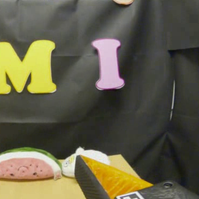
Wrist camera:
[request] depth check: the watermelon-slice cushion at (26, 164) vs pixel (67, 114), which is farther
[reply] pixel (67, 114)
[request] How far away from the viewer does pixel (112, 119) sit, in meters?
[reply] about 0.971 m
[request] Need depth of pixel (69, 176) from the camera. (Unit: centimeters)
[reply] about 65.1 cm
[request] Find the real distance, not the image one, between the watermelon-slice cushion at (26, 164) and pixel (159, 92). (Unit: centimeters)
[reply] about 86.3 cm
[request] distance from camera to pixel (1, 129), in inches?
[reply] about 30.8 in
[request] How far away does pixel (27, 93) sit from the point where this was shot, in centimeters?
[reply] about 80.9 cm
